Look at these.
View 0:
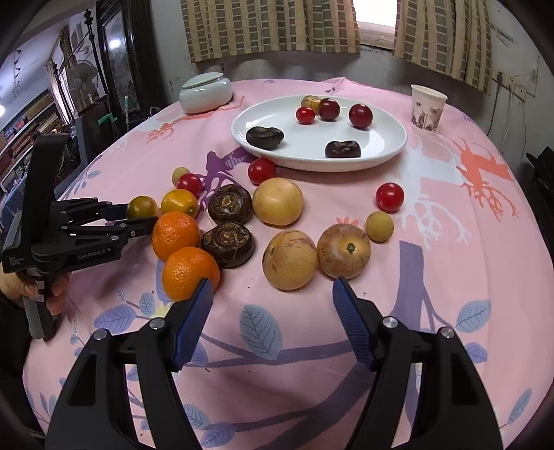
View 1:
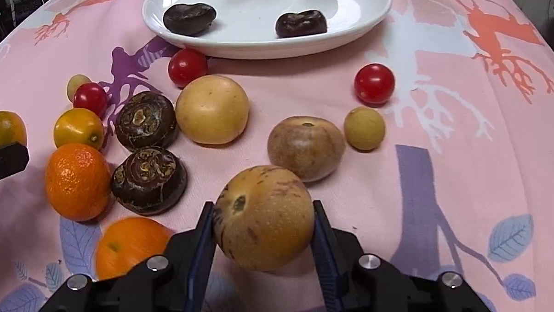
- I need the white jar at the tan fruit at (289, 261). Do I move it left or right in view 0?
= right
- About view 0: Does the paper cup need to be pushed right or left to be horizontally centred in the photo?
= left
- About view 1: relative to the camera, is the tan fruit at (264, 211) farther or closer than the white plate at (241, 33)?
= closer
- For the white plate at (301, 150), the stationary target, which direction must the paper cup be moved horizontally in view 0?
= left
